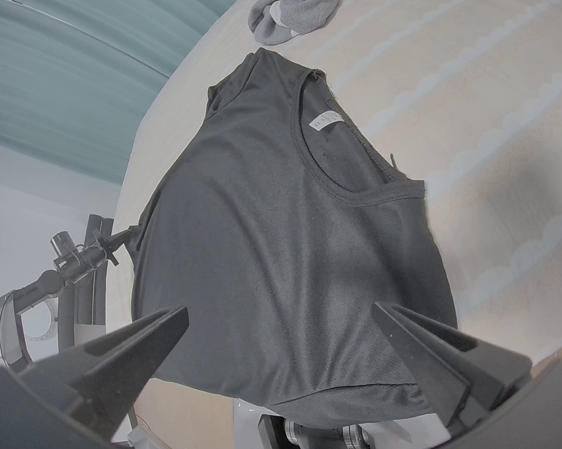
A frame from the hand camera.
**Question:** how far away is the surface at (142, 107) from the camera in this shot
**Answer:** about 52.5 in

**Question:** distance from camera to the surface at (430, 62)?
**Answer:** about 5.0 in

**Question:** Depth estimate for the surface at (237, 92), please.
**Answer:** about 11.8 in

**Question:** what depth is the surface at (408, 185) at
**Answer:** about 5.2 in

**Question:** What depth would a depth sensor at the camera report for the surface at (209, 154)?
**Answer:** about 12.5 in

